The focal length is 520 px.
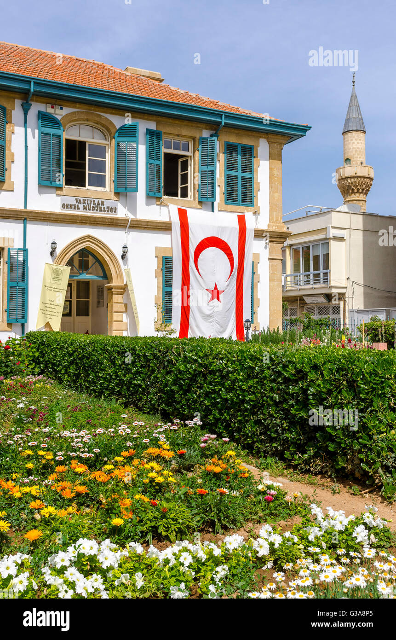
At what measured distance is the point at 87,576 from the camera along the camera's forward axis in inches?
124

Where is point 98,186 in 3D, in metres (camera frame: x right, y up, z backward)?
(-2.85, 3.82, -14.80)

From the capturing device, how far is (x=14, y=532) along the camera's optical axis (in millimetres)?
3928

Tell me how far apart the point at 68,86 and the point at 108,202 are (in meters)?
3.11

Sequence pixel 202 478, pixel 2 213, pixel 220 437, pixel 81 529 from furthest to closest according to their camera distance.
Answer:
pixel 2 213
pixel 220 437
pixel 202 478
pixel 81 529

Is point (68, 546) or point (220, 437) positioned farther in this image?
point (220, 437)

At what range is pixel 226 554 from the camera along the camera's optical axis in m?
3.49

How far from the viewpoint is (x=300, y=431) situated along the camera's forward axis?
5.77 meters

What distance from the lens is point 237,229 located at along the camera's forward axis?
14656mm

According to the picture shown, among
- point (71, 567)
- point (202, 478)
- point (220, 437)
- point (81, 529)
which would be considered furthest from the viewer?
point (220, 437)

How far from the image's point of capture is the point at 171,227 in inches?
570

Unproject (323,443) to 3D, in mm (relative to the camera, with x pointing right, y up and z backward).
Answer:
(1327, -1305, -5473)

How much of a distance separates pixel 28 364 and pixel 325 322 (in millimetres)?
24551

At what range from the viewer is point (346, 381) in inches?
211

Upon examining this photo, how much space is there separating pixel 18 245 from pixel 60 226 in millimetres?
1217

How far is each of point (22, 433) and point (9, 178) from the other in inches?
358

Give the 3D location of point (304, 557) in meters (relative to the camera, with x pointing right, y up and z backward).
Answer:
(0.72, -1.61, -3.51)

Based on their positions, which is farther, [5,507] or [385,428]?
[385,428]

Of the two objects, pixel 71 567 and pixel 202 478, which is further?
pixel 202 478

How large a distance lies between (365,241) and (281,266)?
70.2 feet

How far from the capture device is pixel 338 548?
364 cm

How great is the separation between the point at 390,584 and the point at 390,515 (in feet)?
5.09

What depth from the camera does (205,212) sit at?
14367mm
